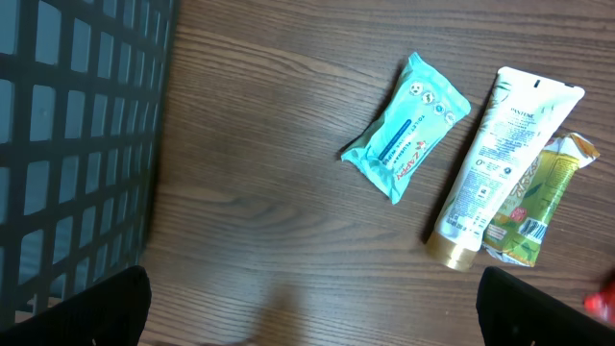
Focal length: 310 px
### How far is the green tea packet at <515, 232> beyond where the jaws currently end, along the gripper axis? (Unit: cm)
I'd say 17.7 cm.

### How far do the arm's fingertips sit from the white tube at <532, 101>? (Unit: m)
About 0.327 m straight-line.

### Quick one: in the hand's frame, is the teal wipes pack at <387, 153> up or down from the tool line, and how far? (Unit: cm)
The gripper should go 4.6 cm down.

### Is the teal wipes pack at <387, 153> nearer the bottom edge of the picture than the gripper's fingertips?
No.

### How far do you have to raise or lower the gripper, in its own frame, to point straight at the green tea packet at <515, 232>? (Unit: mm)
It's 112 mm down in the gripper's frame.

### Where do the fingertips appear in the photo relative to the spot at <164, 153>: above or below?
The fingertips appear below the spot at <164, 153> in the photo.

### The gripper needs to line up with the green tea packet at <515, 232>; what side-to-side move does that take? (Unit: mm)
Looks like 203 mm to the right.

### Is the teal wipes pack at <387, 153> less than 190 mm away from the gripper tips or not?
No.

